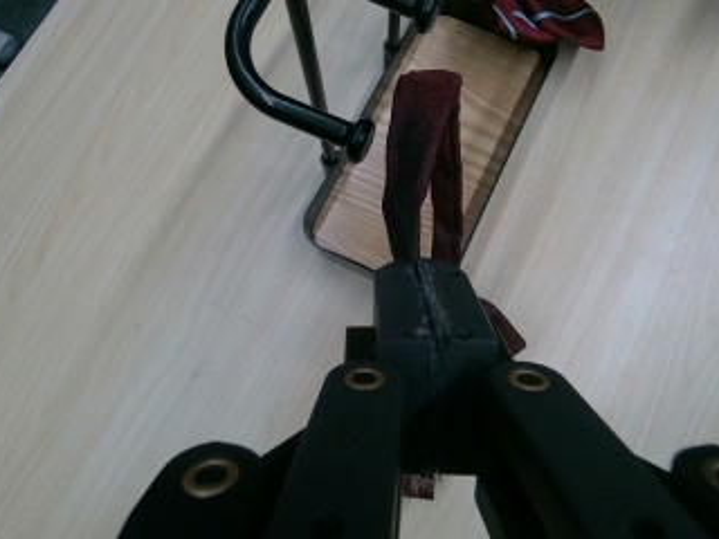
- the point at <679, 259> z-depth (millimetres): 305
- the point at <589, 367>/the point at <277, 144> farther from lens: point at <277, 144>
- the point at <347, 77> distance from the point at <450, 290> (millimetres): 286
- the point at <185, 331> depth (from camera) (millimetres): 320
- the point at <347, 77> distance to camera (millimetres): 353
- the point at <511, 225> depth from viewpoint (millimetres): 318
